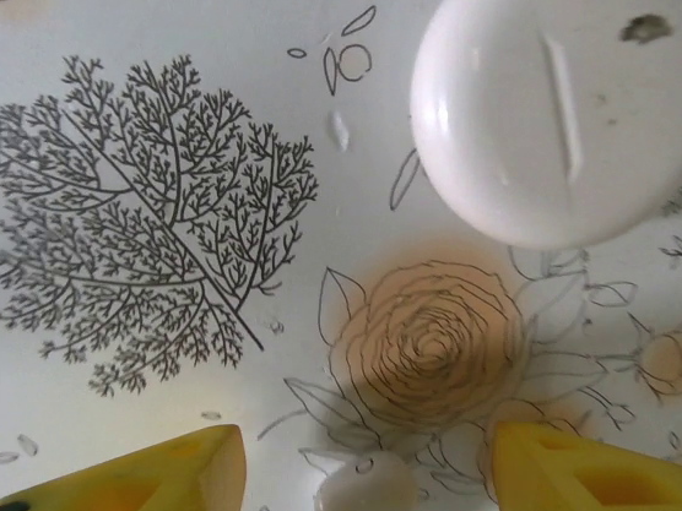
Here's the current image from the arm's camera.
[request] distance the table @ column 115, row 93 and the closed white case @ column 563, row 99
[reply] About 7.1 cm apart.
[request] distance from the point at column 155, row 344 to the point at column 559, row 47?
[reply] Around 8.5 cm, point to point.
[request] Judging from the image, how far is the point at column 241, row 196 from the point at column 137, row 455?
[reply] roughly 4.7 cm
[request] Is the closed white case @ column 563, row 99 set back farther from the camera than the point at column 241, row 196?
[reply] no
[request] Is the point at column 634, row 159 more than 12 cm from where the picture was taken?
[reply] no
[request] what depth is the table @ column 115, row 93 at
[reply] 8.2 cm from the camera.
